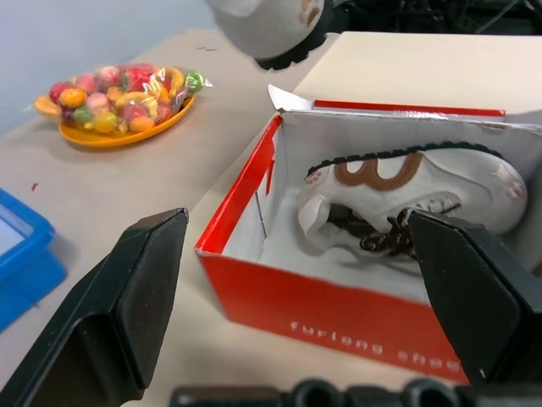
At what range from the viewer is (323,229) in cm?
23.7

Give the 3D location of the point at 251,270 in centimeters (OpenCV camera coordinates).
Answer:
(-0.9, 3.0, 15.3)

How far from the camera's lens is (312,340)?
19.1 cm

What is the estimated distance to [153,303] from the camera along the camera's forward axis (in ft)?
0.24

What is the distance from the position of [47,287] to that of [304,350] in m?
0.20

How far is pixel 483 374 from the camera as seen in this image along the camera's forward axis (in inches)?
2.70

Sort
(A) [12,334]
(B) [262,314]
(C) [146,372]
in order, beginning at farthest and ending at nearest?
(A) [12,334] > (B) [262,314] > (C) [146,372]

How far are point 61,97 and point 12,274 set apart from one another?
243 millimetres

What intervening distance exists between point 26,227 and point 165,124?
18.5 centimetres

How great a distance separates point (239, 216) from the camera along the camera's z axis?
197 mm

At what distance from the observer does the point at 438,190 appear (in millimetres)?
199

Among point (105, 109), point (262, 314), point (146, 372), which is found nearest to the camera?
point (146, 372)

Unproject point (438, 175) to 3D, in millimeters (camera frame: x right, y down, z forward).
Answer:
(101, -17, 199)

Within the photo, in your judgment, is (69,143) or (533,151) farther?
(69,143)

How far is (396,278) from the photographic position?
0.707ft

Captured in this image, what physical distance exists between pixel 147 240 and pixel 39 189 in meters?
0.37

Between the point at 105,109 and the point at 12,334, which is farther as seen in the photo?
the point at 105,109

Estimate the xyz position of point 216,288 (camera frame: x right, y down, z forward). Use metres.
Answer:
(-0.029, 0.045, 0.179)

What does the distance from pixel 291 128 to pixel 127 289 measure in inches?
7.64

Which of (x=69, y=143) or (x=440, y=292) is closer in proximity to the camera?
(x=440, y=292)

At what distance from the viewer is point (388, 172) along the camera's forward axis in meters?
0.20

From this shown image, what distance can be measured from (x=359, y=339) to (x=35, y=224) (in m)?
0.22

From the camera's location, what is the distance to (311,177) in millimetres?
226
